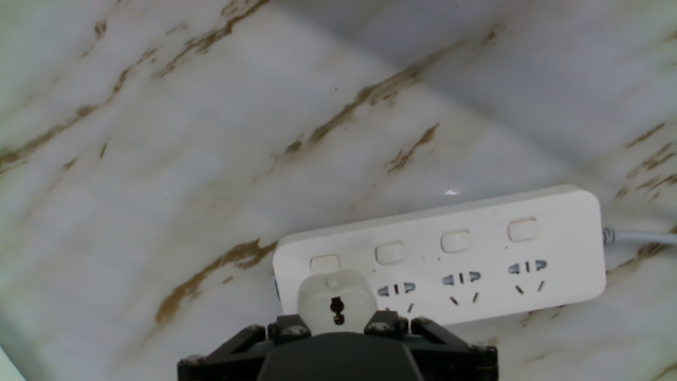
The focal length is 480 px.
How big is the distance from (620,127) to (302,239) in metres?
0.225

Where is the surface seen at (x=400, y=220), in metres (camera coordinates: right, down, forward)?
(0.037, 0.015, 0.309)

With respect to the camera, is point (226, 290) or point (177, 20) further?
point (226, 290)

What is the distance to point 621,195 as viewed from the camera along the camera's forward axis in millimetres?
329

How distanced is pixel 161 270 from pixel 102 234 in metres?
0.047

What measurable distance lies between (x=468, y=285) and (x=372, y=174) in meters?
0.096

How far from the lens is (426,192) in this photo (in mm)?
327

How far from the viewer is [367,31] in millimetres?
308

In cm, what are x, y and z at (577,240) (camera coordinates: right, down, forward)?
(14.9, 2.7, 30.4)

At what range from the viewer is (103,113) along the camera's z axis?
1.036 feet

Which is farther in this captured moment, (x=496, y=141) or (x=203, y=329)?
(x=203, y=329)

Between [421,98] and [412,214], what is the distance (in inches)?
3.01

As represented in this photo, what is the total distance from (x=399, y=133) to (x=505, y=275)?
0.377 ft

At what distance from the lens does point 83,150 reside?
320mm

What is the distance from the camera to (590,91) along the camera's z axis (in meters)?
0.316

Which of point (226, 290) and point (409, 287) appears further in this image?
point (226, 290)

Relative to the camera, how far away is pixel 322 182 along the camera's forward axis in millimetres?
325

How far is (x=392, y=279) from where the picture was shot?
0.309 metres

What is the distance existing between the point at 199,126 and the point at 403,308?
0.593 ft

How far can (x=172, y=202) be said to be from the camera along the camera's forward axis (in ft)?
1.073

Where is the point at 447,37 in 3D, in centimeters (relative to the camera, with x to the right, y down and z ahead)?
(6.8, -10.3, 30.9)
